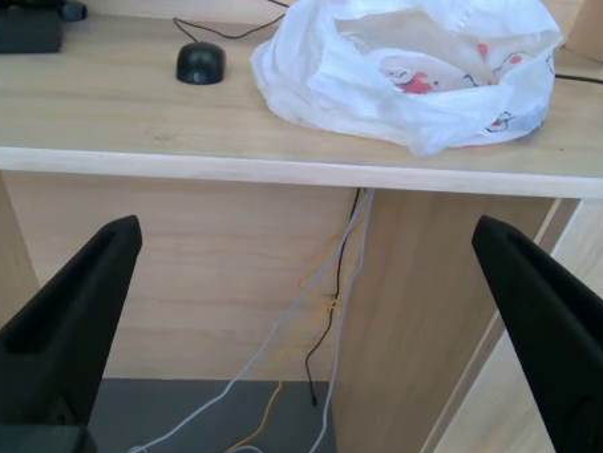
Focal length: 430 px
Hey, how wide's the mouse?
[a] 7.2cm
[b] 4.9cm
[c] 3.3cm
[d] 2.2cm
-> b
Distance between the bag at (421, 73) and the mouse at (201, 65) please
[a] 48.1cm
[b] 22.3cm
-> b
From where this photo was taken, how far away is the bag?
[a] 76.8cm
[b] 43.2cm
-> b
